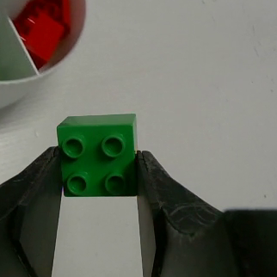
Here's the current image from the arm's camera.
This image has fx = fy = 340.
Input: Range to the green four-stud brick at column 97, row 155?
A) 137 millimeters
B) 18 millimeters
C) 35 millimeters
D) 70 millimeters
Output: A
Input: Along the viewing direction, how far away is pixel column 61, row 242?
A) 170 millimeters
B) 488 millimeters
C) 825 millimeters
D) 288 millimeters
Output: D
Input: Going by depth from the camera, is pixel column 263, row 175 the nearer one relative to pixel column 20, row 82?
A) No
B) Yes
Output: A
Input: Order pixel column 167, row 40 and pixel column 122, row 233 by distance to the camera: which is closest?
A) pixel column 122, row 233
B) pixel column 167, row 40
Output: A
Input: What's the depth to pixel column 174, row 175?
A) 388 millimeters
B) 242 millimeters
C) 94 millimeters
D) 151 millimeters
Output: A
